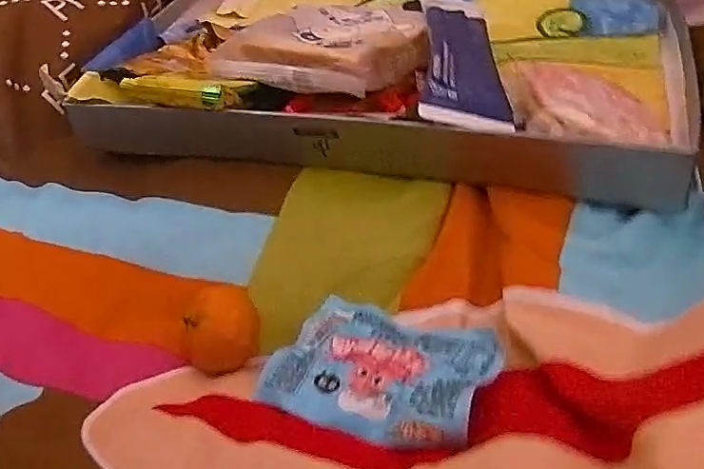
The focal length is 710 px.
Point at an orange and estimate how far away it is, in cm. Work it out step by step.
Position in the image: (222, 323)
Edges: (220, 374), (222, 284)
Size in pixels = √((222 − 220)² + (374 − 284)²) = 90 px
Actual size ≈ 3.7 cm
Depth = focal length × actual size / size in pixels = 710 × 3.7 / 90 = 29.2 cm
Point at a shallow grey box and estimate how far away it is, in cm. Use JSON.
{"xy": [655, 178], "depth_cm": 29.5}
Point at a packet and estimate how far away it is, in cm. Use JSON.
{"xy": [390, 384], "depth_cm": 25.9}
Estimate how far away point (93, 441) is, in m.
0.240
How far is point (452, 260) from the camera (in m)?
0.305
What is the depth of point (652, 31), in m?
0.438
